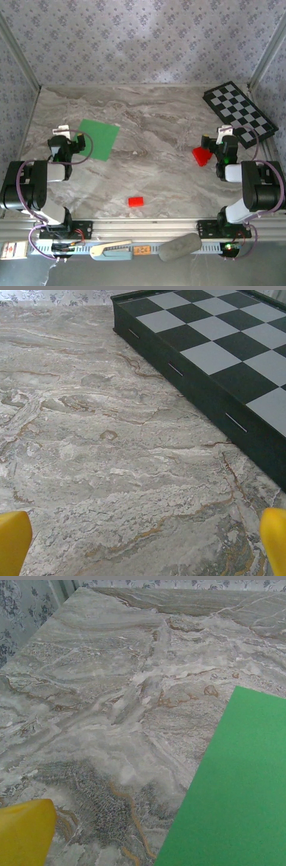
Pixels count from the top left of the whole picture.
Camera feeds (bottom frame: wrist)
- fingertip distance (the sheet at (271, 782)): 0.10 meters
